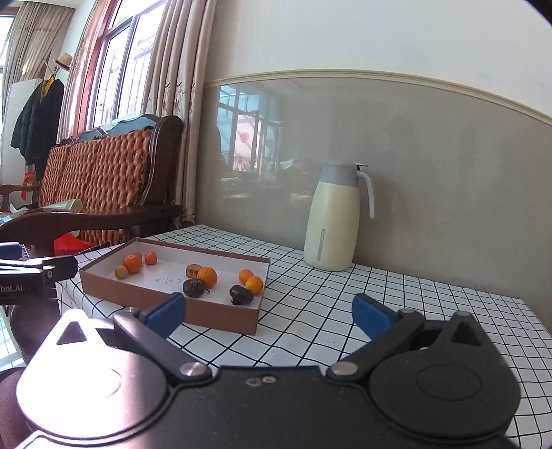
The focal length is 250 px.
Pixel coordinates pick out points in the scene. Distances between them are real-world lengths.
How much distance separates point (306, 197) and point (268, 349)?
1.727 feet

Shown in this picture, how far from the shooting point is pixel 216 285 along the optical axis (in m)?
0.492

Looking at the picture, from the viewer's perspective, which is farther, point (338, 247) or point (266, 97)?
point (266, 97)

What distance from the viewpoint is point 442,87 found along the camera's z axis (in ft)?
1.684

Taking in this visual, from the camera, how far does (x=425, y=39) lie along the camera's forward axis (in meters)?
0.501

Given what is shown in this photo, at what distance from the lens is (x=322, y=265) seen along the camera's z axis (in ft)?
2.061

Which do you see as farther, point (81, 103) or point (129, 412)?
point (81, 103)

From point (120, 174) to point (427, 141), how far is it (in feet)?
3.470

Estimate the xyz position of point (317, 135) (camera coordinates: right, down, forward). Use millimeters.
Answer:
(144, -294, 721)

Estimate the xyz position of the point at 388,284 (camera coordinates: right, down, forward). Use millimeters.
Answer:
(291, 122, 575)

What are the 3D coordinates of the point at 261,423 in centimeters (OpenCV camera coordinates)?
(-0.2, 3.7, 4.0)

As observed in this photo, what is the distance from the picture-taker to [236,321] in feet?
1.163

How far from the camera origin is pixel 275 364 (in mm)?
303

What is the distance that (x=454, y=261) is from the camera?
0.586m

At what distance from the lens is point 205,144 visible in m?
0.916

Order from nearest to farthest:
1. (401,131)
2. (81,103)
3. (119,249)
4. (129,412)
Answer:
(129,412), (119,249), (401,131), (81,103)

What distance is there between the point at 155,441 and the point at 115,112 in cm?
187.5

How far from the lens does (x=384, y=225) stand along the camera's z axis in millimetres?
673

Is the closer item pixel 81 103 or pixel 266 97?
pixel 266 97

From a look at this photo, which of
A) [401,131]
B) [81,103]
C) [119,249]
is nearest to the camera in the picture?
[119,249]

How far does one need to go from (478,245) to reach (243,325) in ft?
2.161

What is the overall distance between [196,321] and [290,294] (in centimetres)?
20.4

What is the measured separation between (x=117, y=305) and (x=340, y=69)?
0.823 metres
